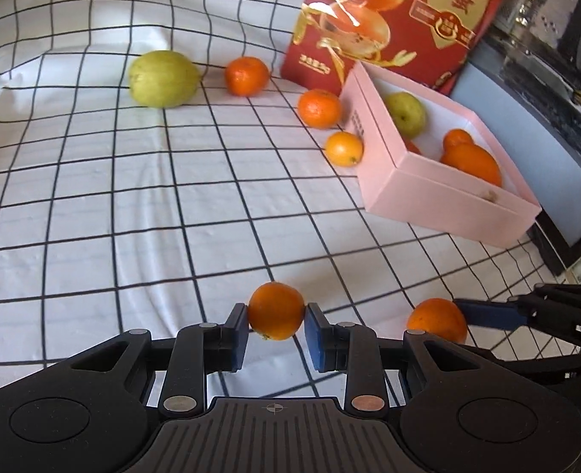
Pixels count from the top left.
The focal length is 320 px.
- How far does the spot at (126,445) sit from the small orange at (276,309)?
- around 97 mm
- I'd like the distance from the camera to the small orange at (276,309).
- around 139 mm
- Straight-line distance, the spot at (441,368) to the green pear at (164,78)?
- around 282 mm
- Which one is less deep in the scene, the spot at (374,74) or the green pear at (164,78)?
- the green pear at (164,78)
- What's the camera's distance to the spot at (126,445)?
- around 45 mm
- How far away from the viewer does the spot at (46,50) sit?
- around 219 mm
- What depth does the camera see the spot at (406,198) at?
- around 251 mm
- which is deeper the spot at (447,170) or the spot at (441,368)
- the spot at (447,170)
